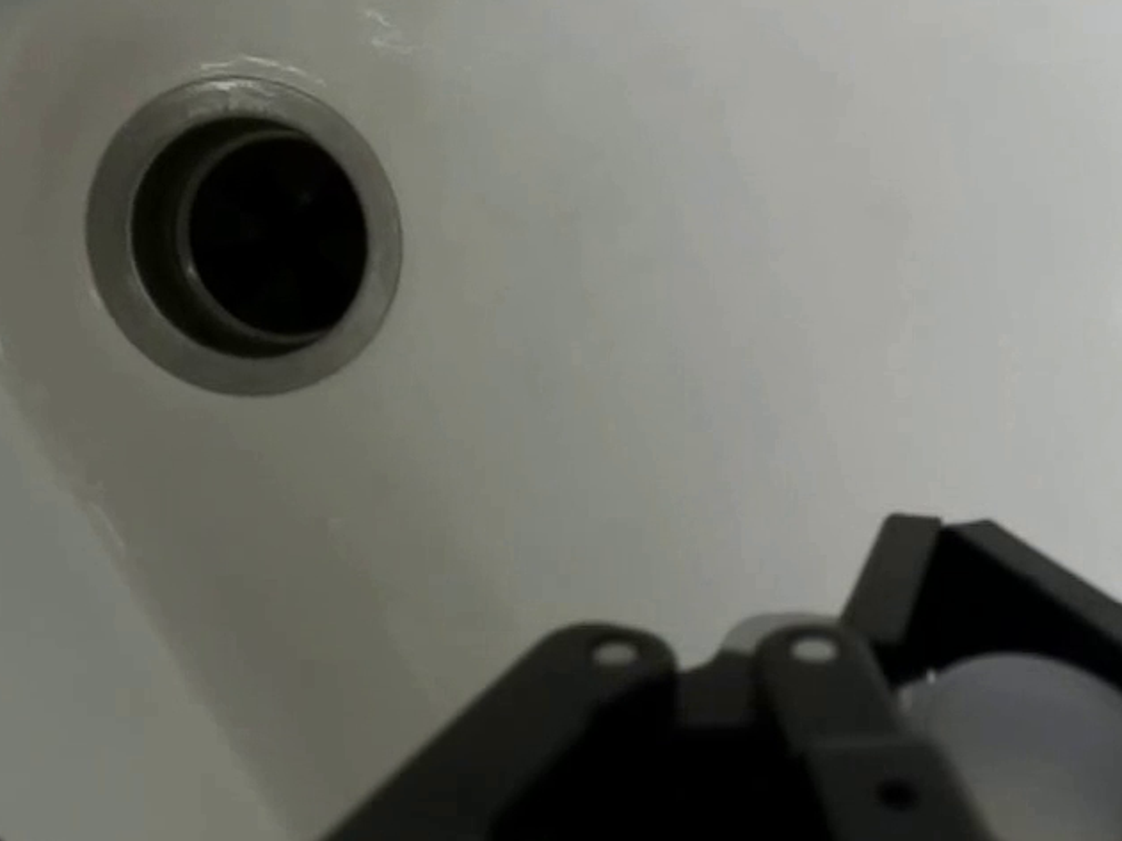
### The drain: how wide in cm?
Approx. 11.4cm.

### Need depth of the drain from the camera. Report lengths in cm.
Approx. 47.0cm.

